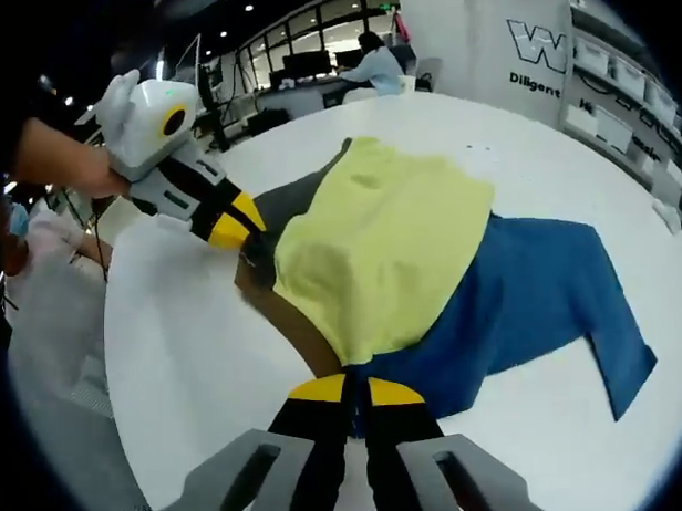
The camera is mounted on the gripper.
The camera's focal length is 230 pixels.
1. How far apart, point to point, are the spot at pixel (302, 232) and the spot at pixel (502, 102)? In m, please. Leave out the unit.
2.569
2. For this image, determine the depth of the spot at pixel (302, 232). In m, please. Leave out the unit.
0.182
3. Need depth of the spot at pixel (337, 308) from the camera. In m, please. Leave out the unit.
0.136
